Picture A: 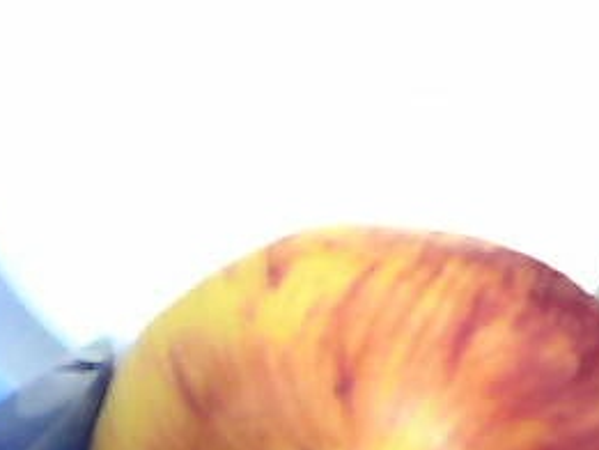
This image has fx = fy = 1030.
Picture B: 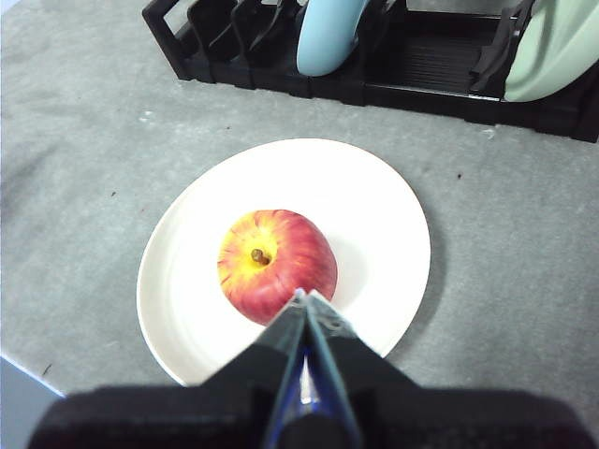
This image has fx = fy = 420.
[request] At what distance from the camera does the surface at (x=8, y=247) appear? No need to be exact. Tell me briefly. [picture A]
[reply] Estimated at 303 mm.
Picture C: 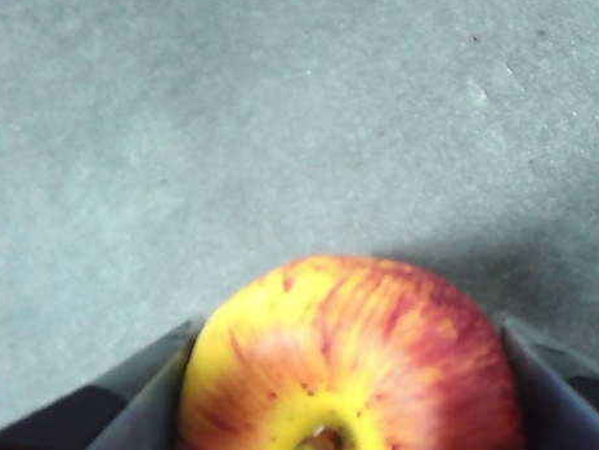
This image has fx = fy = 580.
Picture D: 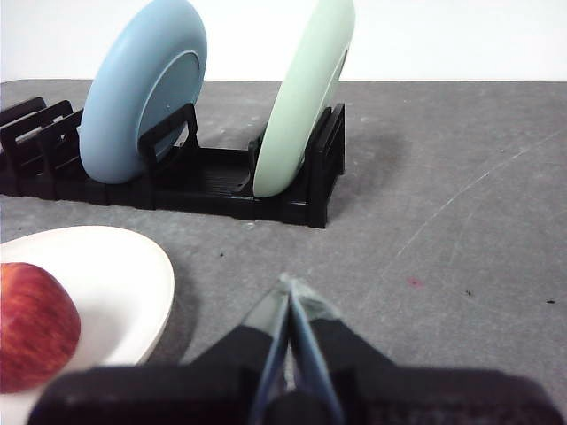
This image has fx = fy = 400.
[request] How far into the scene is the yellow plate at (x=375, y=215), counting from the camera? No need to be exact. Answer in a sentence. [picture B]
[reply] That's 298 mm.
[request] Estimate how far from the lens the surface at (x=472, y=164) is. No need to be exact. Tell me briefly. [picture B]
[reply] Roughly 317 mm from the viewpoint.
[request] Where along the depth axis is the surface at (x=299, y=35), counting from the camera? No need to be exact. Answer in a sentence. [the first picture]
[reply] I'd say 301 mm.
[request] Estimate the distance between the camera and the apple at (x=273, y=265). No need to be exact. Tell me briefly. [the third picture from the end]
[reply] Depth: 230 mm.
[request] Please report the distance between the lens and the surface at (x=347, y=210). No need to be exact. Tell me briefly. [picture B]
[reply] Around 313 mm.
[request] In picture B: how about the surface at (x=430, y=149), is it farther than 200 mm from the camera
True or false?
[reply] True.
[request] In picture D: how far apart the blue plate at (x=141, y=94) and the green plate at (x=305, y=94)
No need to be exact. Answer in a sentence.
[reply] That's roughly 147 mm.
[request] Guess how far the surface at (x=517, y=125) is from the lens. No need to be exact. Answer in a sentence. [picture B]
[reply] I'd estimate 323 mm.
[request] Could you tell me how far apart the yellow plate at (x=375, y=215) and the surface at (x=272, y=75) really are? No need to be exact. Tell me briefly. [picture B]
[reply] Best guess: 190 mm.
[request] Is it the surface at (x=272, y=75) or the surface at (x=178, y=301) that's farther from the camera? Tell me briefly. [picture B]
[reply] the surface at (x=272, y=75)
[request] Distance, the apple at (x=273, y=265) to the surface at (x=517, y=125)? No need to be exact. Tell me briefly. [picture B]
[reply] Roughly 224 mm.
